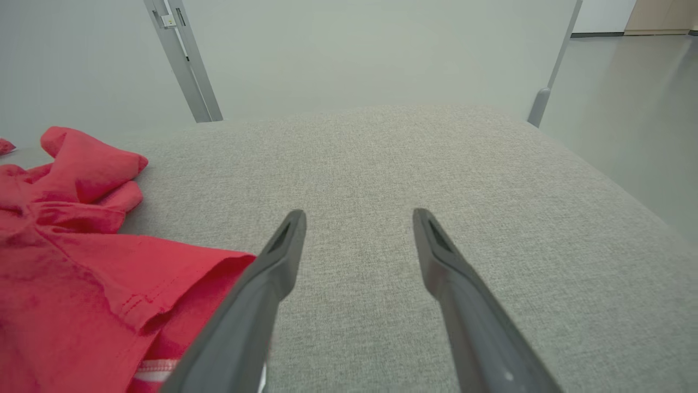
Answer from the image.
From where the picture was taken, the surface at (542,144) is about 12.6 in away.
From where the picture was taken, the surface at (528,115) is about 33.5 in away.
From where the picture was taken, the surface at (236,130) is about 14.5 in away.
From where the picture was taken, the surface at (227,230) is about 8.5 in away.
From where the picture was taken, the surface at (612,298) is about 6.6 in away.
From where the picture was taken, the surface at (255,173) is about 10.8 in away.
